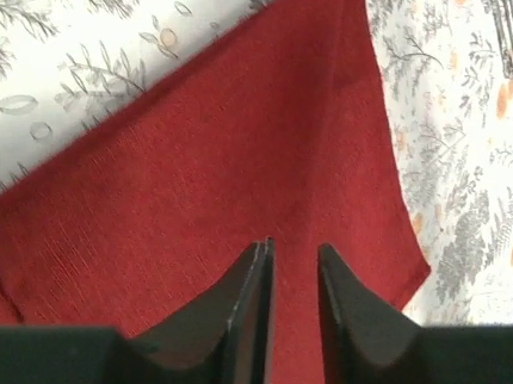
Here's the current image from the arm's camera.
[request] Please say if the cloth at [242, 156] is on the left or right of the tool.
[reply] Left
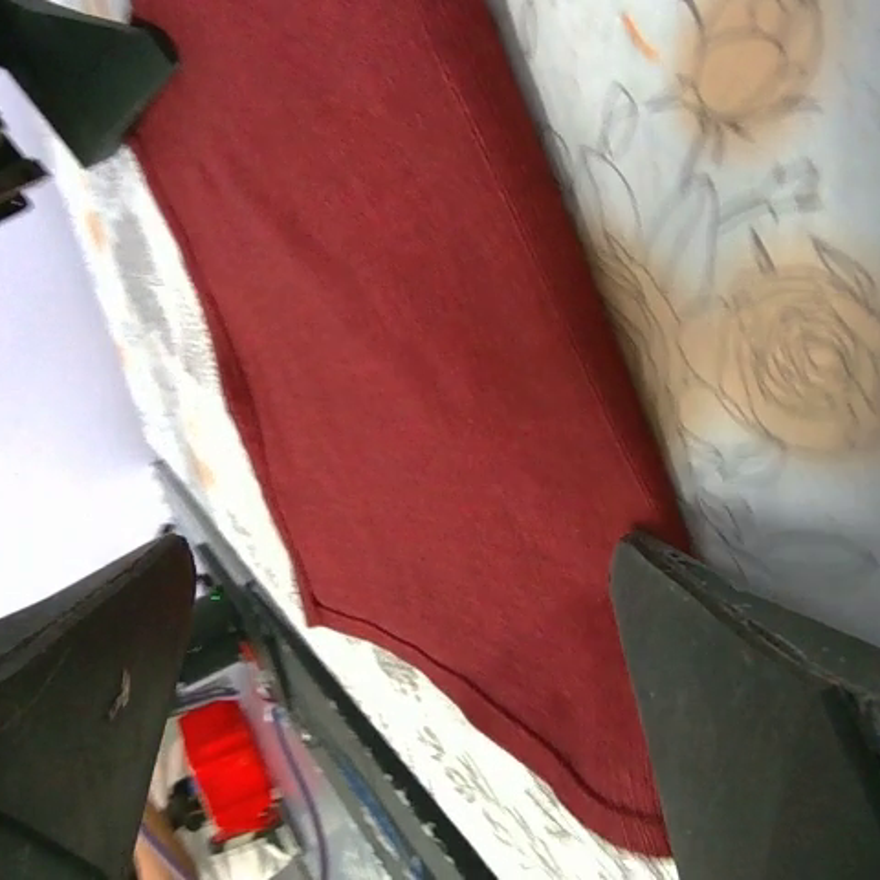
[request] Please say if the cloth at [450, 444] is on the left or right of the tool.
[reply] Right
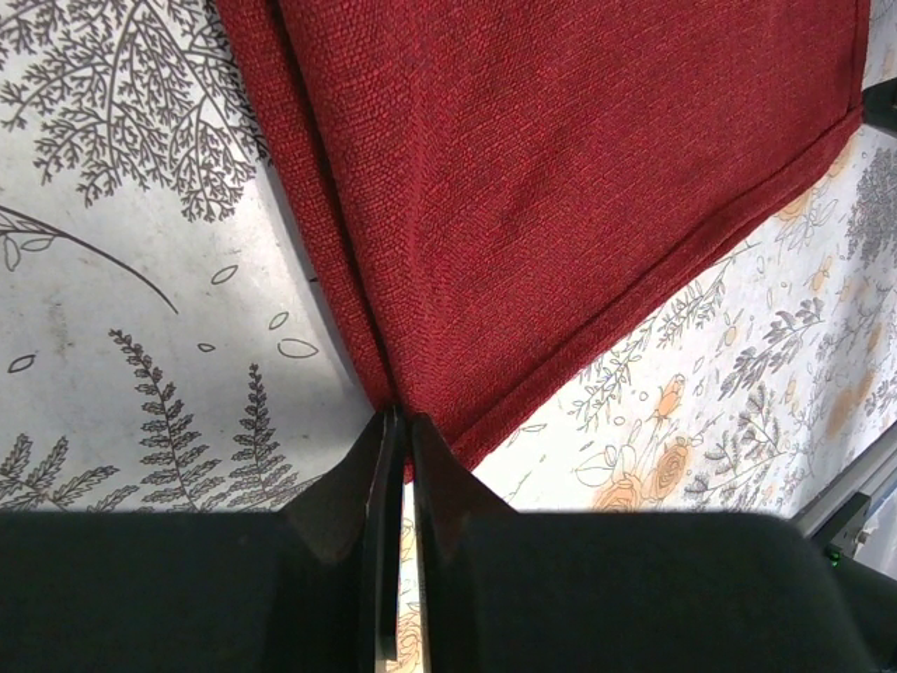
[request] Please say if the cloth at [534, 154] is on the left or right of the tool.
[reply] Right
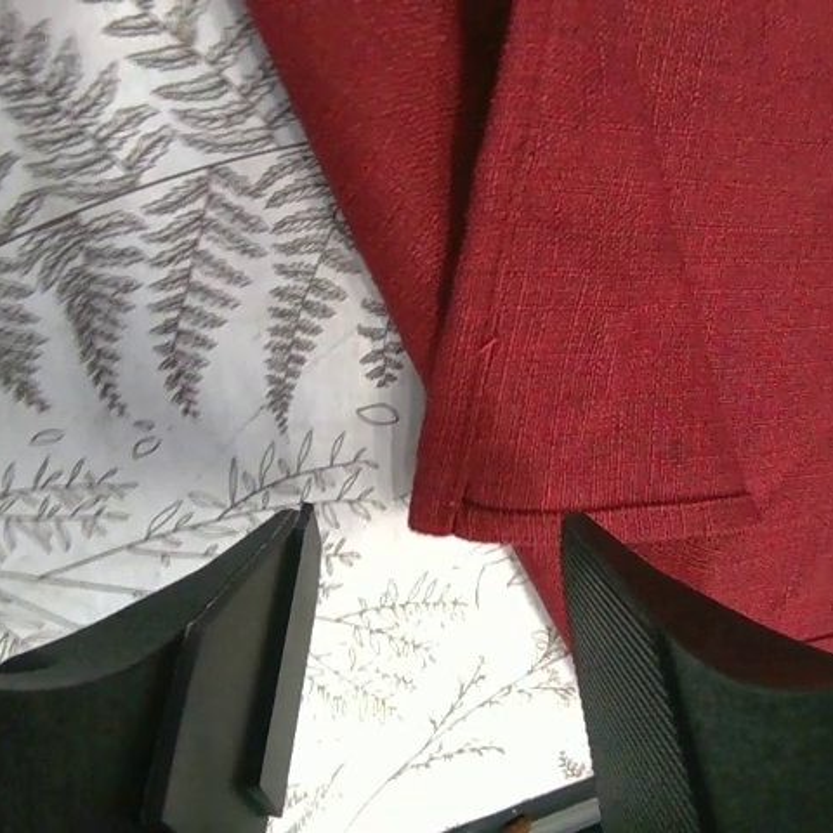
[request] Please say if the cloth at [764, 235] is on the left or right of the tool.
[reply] Right
